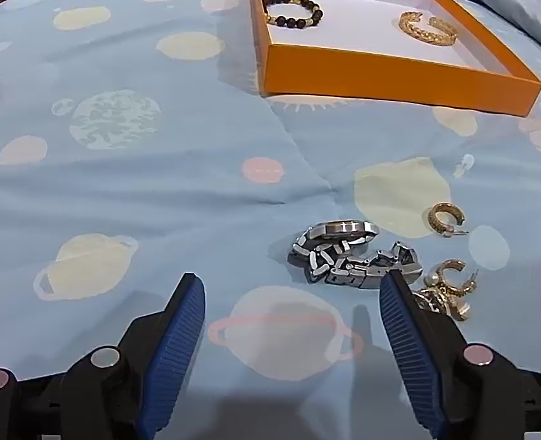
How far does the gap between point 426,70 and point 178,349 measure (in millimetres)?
211

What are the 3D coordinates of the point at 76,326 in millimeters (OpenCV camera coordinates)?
(-70, 40, 128)

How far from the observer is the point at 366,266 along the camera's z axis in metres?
0.152

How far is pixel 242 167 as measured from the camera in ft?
0.612

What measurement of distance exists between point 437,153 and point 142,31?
22.5 cm

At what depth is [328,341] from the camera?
0.137 m

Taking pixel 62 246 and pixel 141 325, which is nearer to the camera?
pixel 141 325

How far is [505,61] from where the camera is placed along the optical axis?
26.7 cm

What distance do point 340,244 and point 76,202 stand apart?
11.5cm

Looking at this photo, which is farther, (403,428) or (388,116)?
(388,116)

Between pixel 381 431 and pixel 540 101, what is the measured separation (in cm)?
30.3

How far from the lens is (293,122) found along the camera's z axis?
212 mm

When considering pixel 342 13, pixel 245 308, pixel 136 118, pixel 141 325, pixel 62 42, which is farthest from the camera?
pixel 342 13

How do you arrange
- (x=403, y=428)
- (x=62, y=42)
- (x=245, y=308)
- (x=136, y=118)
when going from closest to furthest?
(x=403, y=428) → (x=245, y=308) → (x=136, y=118) → (x=62, y=42)

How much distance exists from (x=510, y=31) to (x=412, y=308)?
46.8cm

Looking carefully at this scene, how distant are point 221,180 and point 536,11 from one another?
0.480 m

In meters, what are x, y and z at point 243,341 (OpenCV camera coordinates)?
(-0.010, 0.042, 0.134)

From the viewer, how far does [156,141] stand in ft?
0.628

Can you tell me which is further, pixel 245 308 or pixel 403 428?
pixel 245 308

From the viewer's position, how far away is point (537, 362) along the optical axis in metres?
0.133

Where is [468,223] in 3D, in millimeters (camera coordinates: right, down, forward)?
(97, 4, 179)

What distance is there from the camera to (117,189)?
0.557 ft

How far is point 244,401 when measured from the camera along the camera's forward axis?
0.397ft
